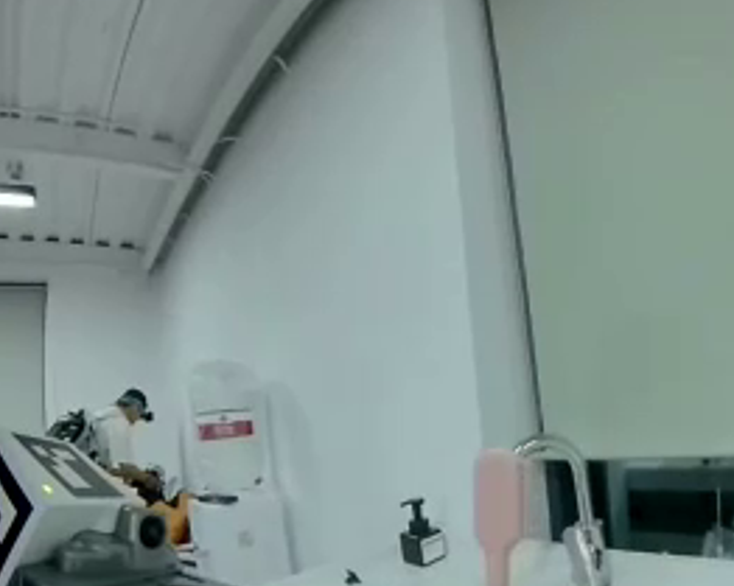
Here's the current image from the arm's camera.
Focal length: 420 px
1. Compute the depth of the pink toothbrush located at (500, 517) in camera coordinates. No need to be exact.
Its depth is about 101 mm.
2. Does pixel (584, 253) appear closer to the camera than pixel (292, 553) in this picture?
Yep.
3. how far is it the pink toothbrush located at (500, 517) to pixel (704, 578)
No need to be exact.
Straight line: 611 mm.
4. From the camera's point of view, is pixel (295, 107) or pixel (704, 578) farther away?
Pixel (295, 107), it's more distant.
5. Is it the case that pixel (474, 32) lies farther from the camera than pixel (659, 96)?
Yep.
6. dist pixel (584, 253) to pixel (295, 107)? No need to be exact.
Around 1433 mm.
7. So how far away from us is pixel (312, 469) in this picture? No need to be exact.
Close to 1382 mm.
